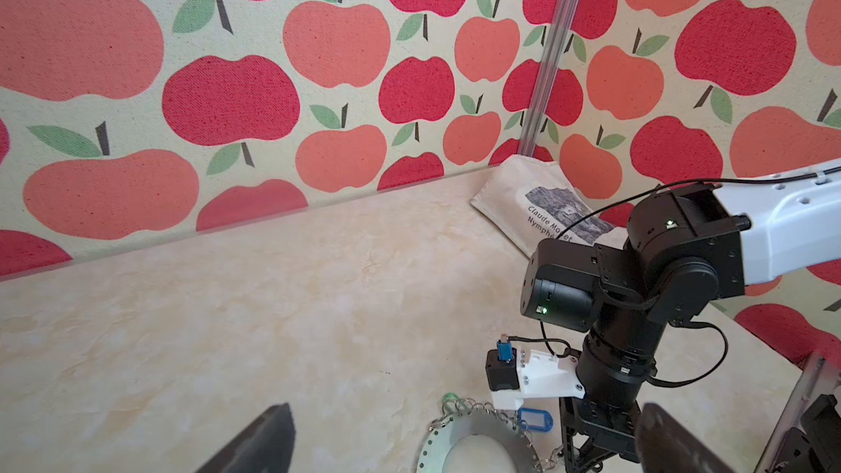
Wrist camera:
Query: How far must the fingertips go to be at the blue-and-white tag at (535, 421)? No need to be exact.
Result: Approximately 0.42 m.
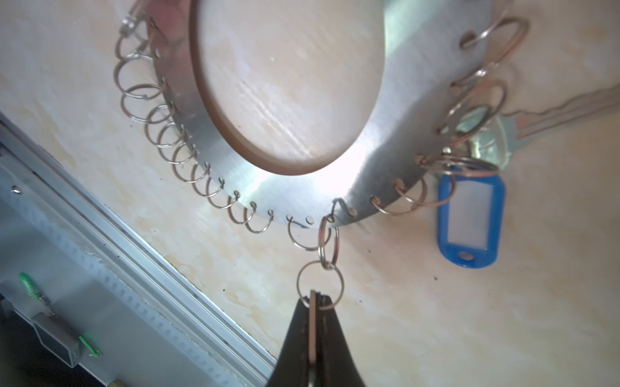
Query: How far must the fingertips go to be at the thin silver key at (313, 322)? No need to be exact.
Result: Approximately 0.02 m.
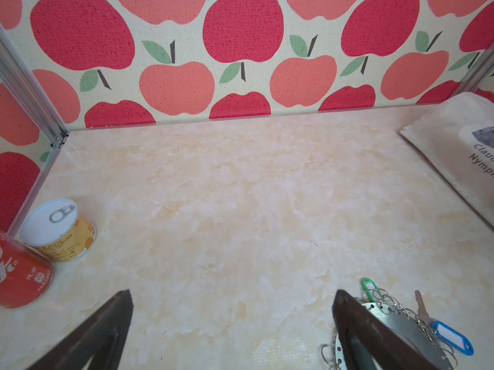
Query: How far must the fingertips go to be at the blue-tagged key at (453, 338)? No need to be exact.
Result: Approximately 0.38 m.
